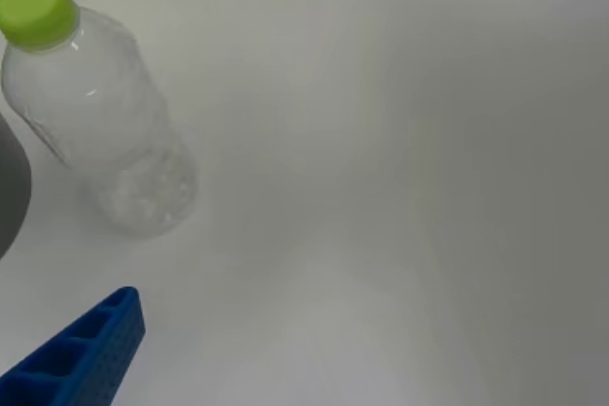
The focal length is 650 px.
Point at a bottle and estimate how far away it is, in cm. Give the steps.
Location: (97, 118)
Edges: (45, 145), (143, 60)
Size in the image = sqrt((143 - 45)**2 + (145 - 60)**2) = 130 px
True size ~ 6.5 cm
Distance from the camera = focal length * true size / size in the image = 650 * 6.5 / 130 = 32.5 cm
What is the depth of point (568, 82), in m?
0.513
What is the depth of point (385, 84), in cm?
50.4
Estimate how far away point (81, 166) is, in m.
0.338
